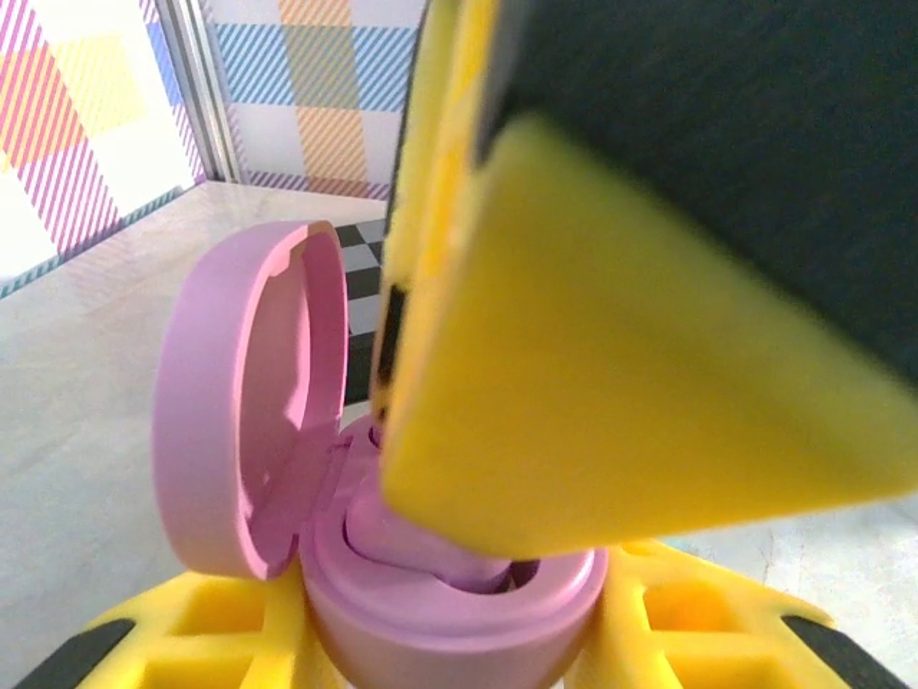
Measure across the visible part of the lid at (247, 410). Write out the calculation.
True size ≈ 4.0 cm
Edges: (234, 574), (263, 225)
Size in pixels = √((263 − 234)² + (574 − 225)²) = 350 px
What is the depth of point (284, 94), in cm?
68.3
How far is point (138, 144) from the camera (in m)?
0.64
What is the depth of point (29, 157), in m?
0.52
